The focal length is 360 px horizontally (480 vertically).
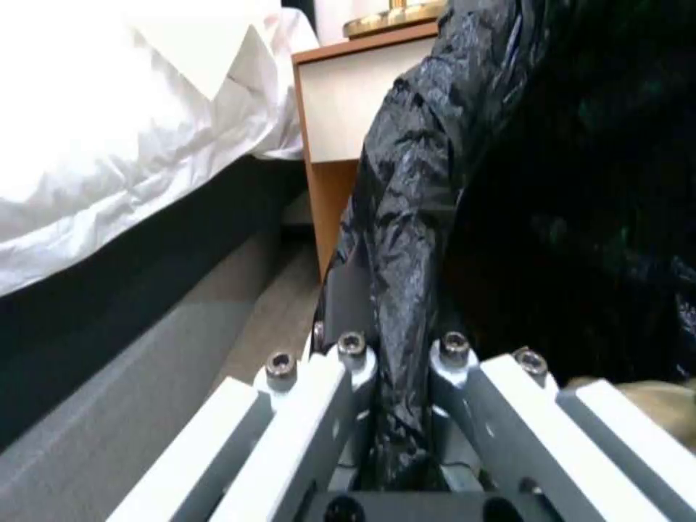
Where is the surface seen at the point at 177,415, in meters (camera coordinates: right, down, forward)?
(-0.288, 0.199, 0.599)

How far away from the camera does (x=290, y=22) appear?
0.90 metres

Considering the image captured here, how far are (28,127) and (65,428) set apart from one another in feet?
0.84

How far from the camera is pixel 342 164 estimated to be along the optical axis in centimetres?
87.3

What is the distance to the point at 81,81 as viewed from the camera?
0.38 metres

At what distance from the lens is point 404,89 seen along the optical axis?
0.431 ft

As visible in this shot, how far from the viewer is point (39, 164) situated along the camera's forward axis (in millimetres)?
341

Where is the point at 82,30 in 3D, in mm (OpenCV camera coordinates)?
(-287, -186, 380)

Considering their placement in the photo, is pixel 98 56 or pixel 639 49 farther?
pixel 98 56

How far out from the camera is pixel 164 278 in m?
0.55

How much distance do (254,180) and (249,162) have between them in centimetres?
3.8

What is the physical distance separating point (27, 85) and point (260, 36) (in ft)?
0.92

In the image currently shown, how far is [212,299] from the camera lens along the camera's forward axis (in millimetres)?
711

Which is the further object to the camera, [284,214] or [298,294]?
[284,214]

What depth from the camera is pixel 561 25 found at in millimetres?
137

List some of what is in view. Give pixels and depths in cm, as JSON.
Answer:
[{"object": "black liner", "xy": [410, 211], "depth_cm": 11.1}]

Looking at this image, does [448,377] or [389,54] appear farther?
[389,54]

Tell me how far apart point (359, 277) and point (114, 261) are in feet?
1.52
